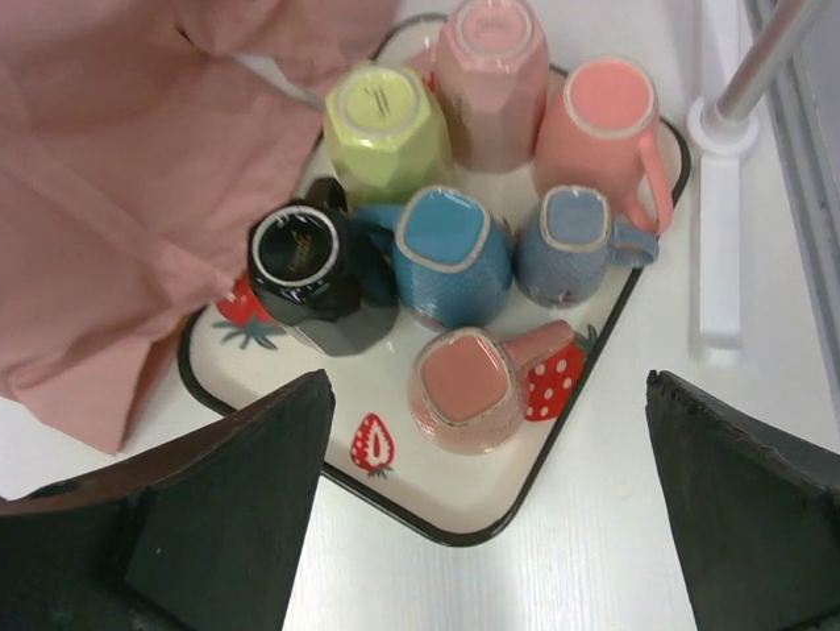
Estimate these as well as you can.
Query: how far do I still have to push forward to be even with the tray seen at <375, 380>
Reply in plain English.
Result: Around 14 cm forward.
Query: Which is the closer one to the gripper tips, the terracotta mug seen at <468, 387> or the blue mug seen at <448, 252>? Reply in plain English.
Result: Pretty sure it's the terracotta mug.
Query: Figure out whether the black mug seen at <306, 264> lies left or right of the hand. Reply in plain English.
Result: Left.
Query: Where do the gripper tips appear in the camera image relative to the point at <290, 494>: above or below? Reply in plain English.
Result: The gripper tips appear above the point at <290, 494> in the camera image.
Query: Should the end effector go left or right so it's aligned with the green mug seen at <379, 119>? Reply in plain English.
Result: Confirmed: left.
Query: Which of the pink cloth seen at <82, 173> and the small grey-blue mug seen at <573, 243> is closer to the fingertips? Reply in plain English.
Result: The answer is the small grey-blue mug.
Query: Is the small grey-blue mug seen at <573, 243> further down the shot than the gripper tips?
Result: No.
